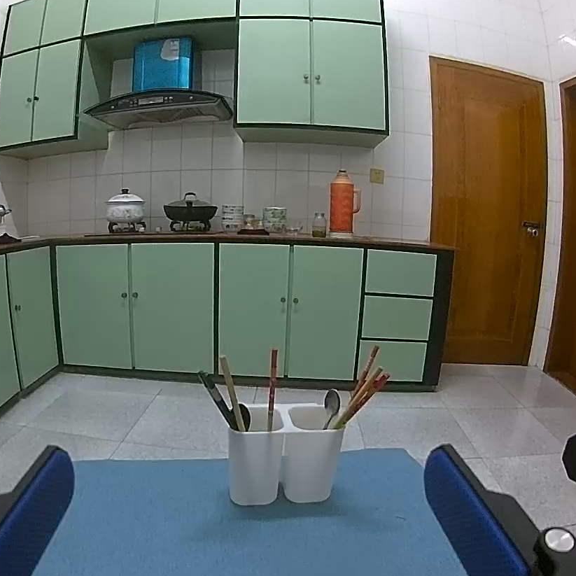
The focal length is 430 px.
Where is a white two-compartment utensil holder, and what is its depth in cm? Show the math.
Pixel: (299, 455)
Opposite edges: (228, 455), (339, 452)
Size in pixels = √((339 − 228)² + (455 − 452)²) = 111 px
Actual size ≈ 14.2 cm
Distance from the camera = focal length × actual size ÷ size in pixels = 430 × 14.2 ÷ 111 = 55.0 cm
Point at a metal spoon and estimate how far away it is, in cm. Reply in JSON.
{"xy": [330, 396], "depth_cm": 56.7}
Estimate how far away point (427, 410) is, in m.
1.956
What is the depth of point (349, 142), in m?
2.221
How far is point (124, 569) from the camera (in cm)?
41.6
